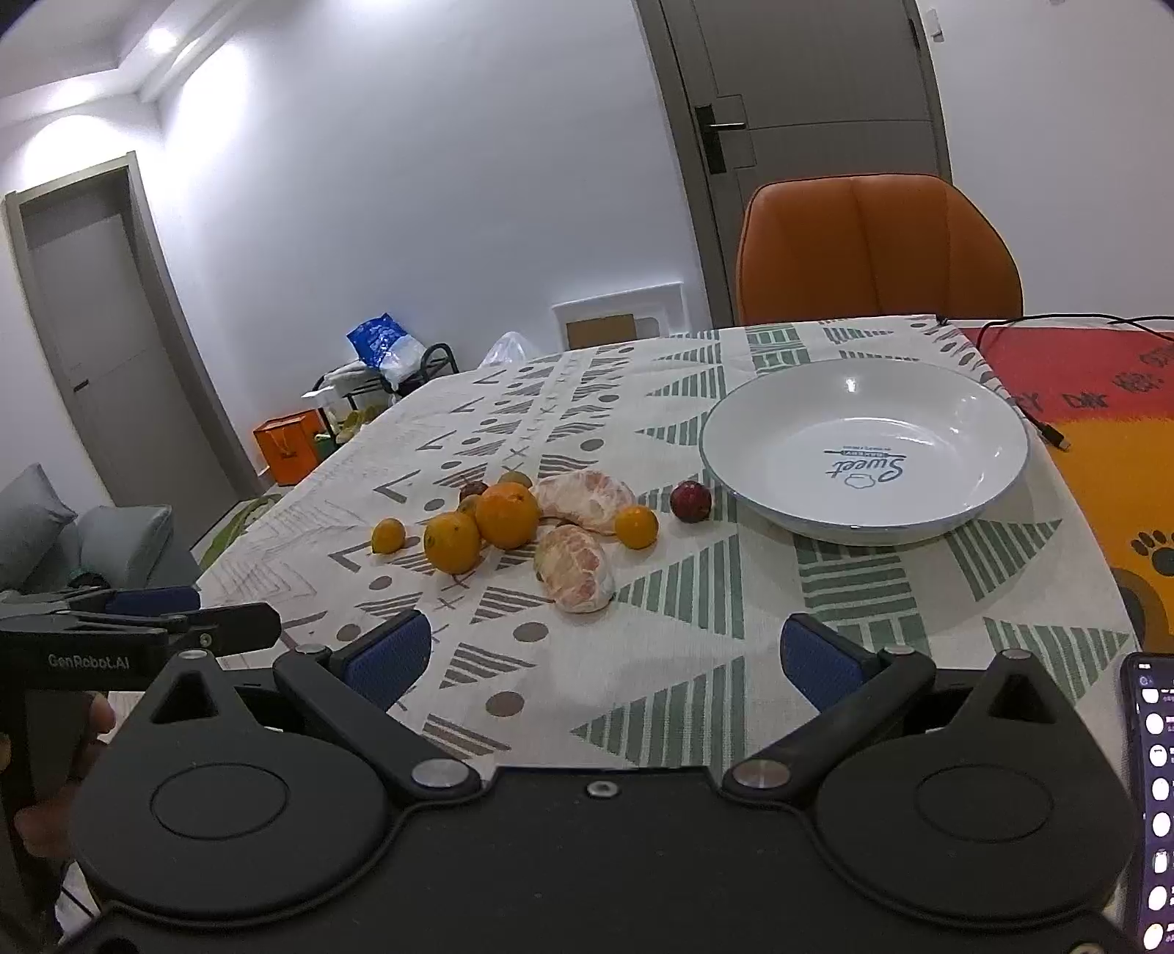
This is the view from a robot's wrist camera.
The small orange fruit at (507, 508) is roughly 1.6 inches across.
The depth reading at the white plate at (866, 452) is 13.2 inches.
